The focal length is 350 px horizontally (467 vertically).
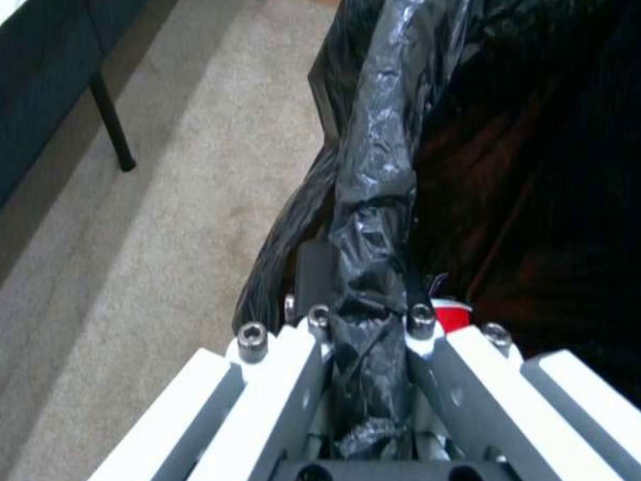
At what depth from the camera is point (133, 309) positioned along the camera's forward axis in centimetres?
55.0

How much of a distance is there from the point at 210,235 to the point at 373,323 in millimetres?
581

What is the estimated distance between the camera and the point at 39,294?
54.0 cm

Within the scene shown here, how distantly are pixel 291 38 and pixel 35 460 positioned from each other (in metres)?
0.845

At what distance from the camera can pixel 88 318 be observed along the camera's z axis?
53.5cm

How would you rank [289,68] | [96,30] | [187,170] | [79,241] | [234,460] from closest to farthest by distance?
[234,460], [96,30], [79,241], [187,170], [289,68]

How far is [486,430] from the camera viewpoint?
0.071 meters

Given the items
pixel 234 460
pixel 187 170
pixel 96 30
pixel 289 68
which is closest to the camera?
pixel 234 460

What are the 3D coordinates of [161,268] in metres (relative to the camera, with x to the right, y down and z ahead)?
(-0.273, 0.036, 0.586)

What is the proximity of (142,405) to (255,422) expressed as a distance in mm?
515

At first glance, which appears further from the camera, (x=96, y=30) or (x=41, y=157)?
(x=41, y=157)

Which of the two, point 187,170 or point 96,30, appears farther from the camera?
point 187,170

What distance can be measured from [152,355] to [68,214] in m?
0.272

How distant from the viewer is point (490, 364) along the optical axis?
7.4 cm

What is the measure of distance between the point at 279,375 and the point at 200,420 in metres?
0.017

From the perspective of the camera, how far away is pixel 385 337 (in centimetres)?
8.8

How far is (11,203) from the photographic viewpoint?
603 mm

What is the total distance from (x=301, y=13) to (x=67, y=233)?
73.3 cm

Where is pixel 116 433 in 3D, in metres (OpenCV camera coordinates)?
(-0.283, 0.200, 0.473)

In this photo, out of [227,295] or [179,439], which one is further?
[227,295]

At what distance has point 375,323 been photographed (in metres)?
0.089

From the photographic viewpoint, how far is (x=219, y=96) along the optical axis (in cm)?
79.2

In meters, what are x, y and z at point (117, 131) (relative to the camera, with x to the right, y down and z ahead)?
(-0.367, -0.148, 0.614)
